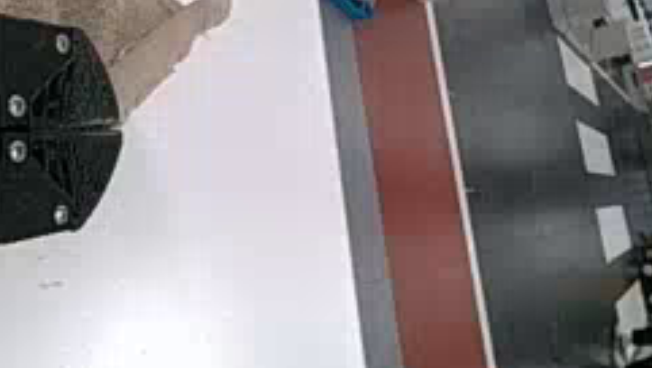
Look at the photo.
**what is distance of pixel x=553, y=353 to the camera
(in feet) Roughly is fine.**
13

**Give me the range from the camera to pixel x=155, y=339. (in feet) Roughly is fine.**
1

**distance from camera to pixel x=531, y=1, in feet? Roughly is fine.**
18

